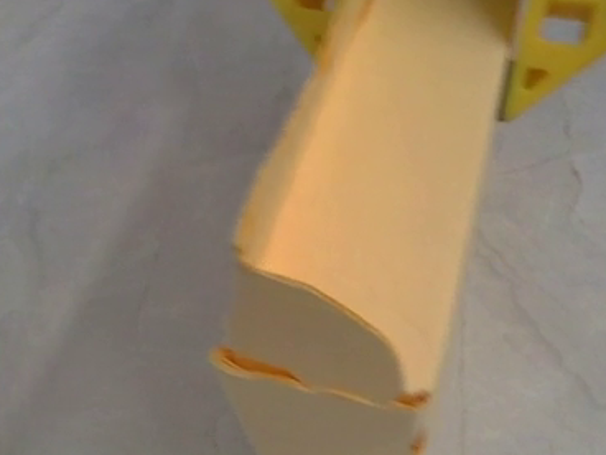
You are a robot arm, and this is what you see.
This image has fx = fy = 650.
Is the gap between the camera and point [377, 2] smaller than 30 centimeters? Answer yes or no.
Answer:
yes
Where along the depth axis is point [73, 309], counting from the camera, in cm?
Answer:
24.8 centimeters
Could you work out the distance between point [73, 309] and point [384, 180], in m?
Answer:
0.162 meters
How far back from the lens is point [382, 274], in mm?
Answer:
122 millimeters
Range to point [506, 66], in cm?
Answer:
16.3 centimeters
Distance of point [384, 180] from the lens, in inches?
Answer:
5.3 inches
